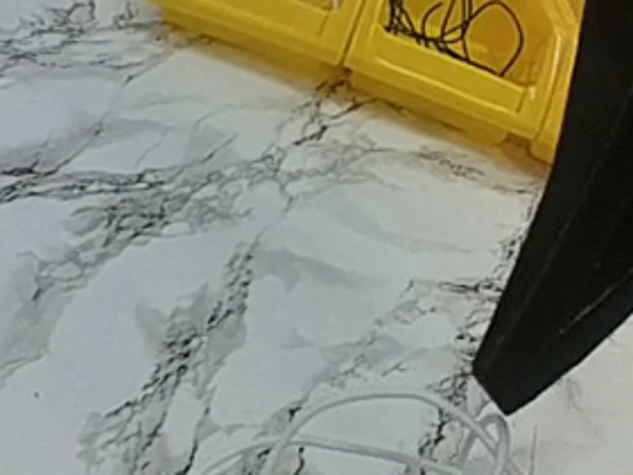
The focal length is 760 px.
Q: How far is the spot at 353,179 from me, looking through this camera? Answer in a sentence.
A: The spot at 353,179 sits about 384 mm away.
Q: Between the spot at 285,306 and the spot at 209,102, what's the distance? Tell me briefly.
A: Estimated: 140 mm.
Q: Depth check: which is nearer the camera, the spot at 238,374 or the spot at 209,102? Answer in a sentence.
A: That's the spot at 238,374.
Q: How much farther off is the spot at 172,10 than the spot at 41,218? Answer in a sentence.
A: My estimate is 138 mm.
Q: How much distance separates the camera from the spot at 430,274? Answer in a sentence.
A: It's about 348 mm away.
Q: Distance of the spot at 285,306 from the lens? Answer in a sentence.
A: The camera is 304 mm from the spot at 285,306.
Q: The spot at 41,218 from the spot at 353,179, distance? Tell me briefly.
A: Somewhere around 159 mm.
